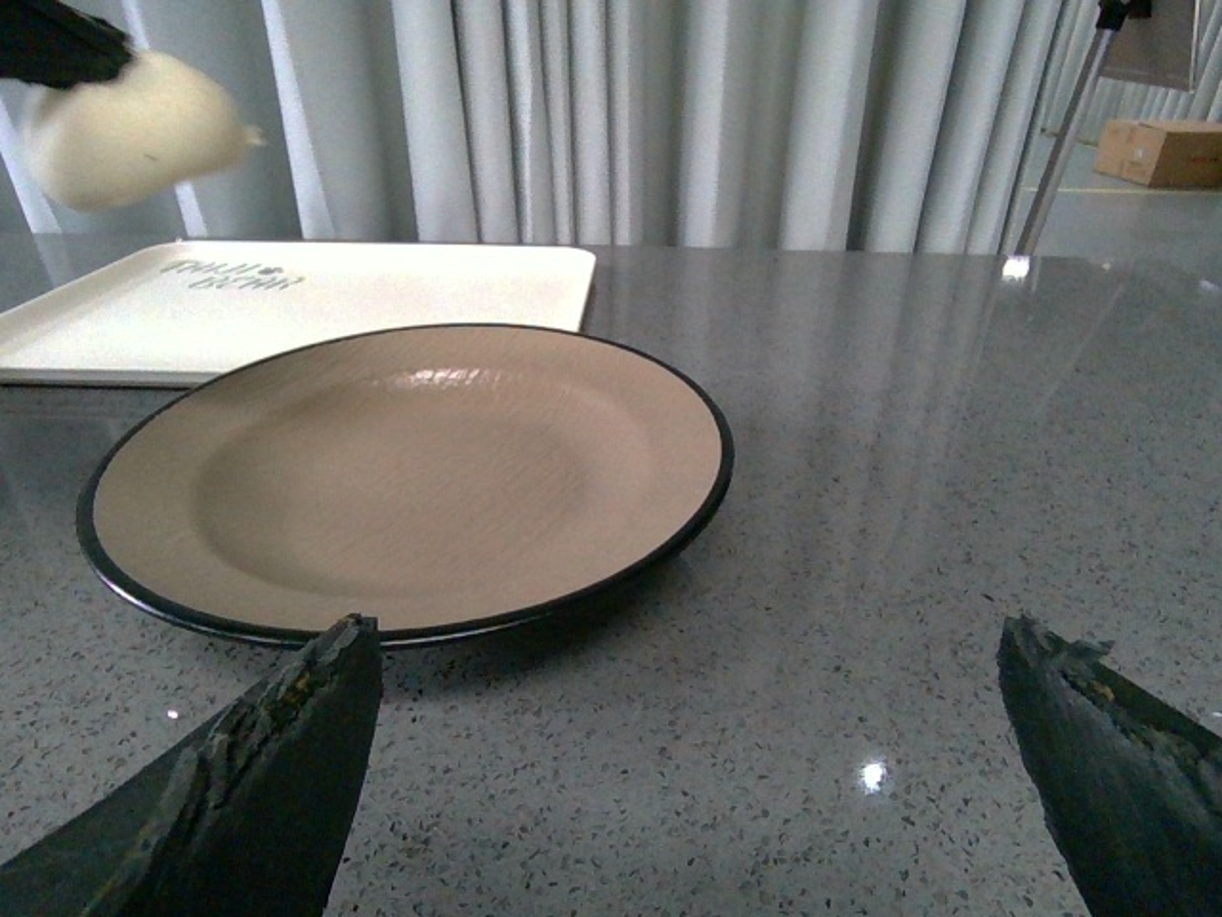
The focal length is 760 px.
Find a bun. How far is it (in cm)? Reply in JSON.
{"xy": [132, 130], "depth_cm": 26.5}
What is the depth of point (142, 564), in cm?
21.6
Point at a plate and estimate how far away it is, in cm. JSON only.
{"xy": [411, 469], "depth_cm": 31.8}
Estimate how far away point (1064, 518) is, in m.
0.323
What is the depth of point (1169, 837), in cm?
7.2
